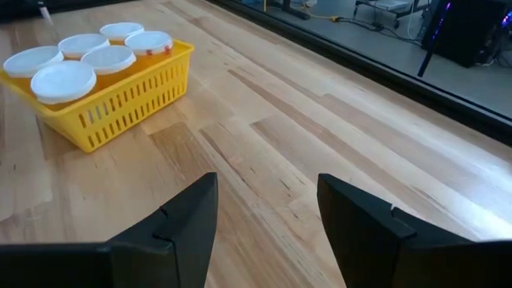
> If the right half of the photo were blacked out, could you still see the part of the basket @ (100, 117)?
yes
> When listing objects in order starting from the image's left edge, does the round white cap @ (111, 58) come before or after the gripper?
before
